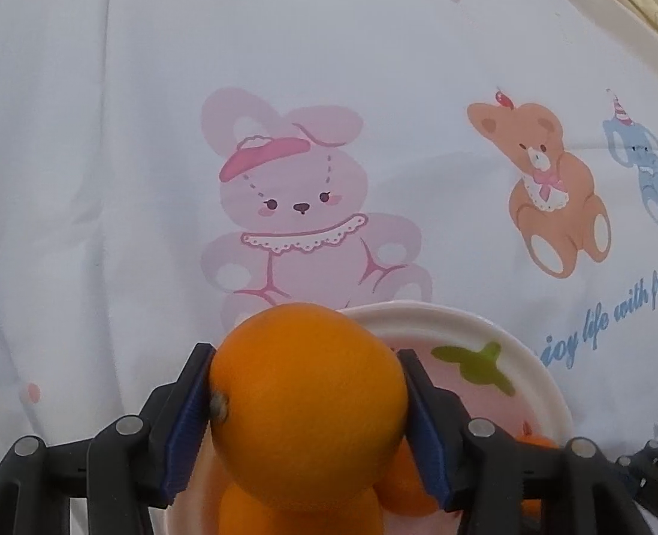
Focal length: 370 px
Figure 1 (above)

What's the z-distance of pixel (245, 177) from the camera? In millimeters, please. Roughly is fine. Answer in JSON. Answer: {"answer_mm": 185}
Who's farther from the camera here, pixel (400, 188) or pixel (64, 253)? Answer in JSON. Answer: {"answer": "pixel (400, 188)"}
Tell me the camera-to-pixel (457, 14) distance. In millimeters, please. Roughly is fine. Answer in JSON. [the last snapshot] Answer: {"answer_mm": 261}
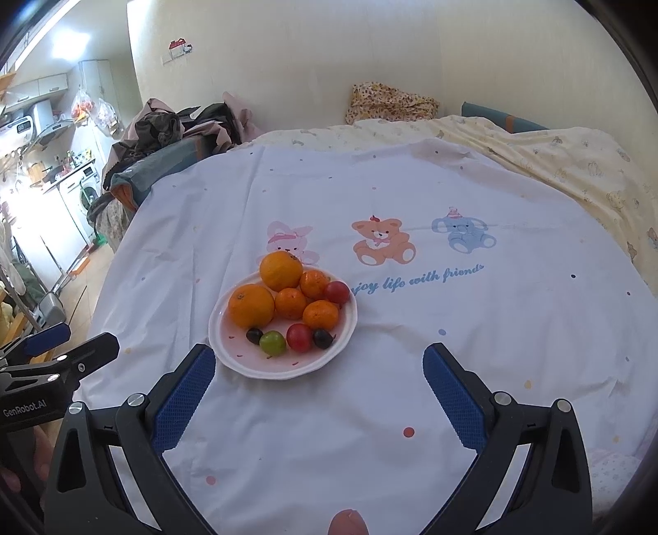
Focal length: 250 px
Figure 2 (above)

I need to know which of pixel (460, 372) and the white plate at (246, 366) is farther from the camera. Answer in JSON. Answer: {"answer": "white plate at (246, 366)"}
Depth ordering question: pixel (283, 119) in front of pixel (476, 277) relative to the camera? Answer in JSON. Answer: {"answer": false}
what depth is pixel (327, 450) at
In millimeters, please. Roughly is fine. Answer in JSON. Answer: {"answer_mm": 199}
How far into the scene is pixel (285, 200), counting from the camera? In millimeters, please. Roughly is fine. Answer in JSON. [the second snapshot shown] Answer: {"answer_mm": 562}
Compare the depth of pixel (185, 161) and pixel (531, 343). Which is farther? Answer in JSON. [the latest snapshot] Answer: {"answer": "pixel (185, 161)"}
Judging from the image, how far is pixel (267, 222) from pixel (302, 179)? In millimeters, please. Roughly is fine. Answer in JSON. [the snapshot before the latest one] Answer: {"answer_mm": 30}
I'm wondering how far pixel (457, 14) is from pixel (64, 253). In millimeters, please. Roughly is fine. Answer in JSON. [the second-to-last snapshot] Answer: {"answer_mm": 350}
